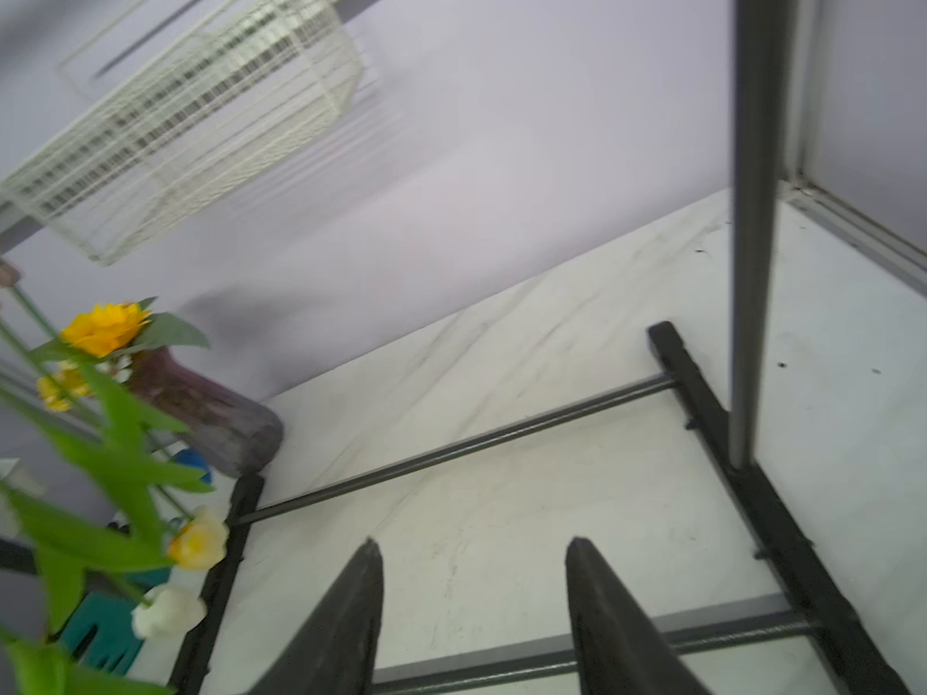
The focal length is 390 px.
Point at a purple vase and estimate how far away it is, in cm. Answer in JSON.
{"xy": [236, 435], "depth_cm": 54.4}
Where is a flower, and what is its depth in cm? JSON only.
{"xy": [101, 331], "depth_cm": 41.3}
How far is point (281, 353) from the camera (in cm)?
66.1
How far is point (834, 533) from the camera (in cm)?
27.4
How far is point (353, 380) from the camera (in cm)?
61.9
